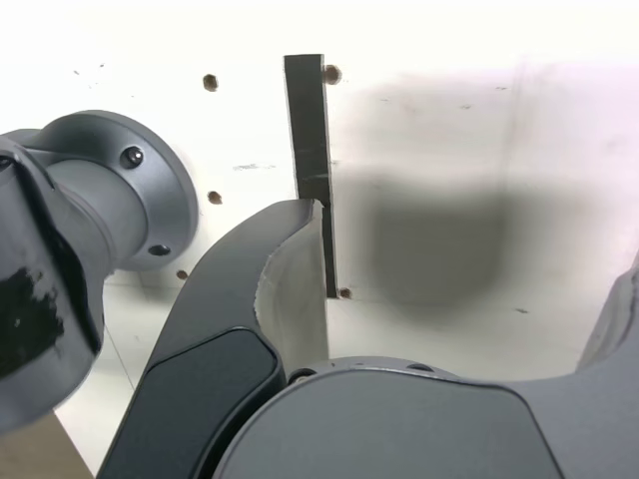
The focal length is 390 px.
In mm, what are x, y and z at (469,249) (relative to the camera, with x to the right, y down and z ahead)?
(90, 6, 228)

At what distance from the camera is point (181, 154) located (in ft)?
0.746

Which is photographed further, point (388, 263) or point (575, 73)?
point (388, 263)

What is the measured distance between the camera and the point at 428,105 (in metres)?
0.192

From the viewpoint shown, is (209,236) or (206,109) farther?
(209,236)

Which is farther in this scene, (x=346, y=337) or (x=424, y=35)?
(x=346, y=337)

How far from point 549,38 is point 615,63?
31 mm

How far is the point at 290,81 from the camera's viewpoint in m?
0.197

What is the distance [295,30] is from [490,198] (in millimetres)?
132

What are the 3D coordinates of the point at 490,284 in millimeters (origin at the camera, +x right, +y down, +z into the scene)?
(107, 27, 237)

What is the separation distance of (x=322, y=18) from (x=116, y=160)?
133mm

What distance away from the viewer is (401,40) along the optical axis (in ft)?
0.588

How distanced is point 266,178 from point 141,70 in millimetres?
87

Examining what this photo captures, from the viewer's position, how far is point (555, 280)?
229mm

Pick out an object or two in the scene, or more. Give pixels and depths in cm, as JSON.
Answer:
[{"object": "tabletop", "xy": [449, 41], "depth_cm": 17.6}]

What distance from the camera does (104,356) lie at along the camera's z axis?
0.338 m

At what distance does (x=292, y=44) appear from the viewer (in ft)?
0.616

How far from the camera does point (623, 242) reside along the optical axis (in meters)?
0.210
